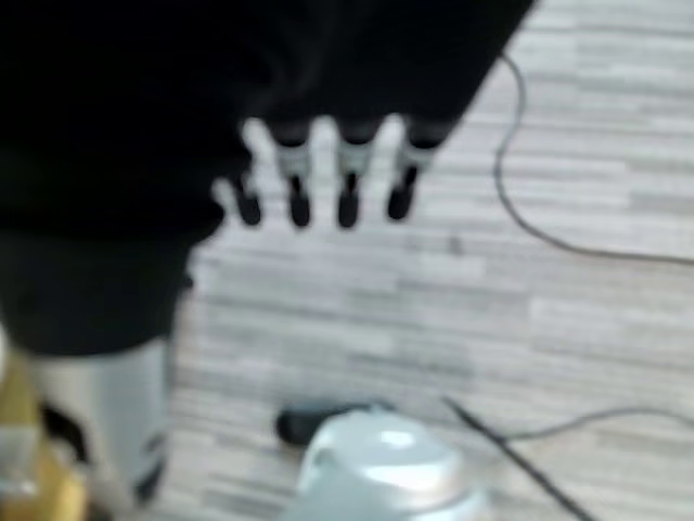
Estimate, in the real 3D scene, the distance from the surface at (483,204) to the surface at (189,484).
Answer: 68cm
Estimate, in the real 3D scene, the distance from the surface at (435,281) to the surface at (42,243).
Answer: 57cm
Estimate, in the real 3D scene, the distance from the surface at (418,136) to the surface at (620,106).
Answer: 76cm
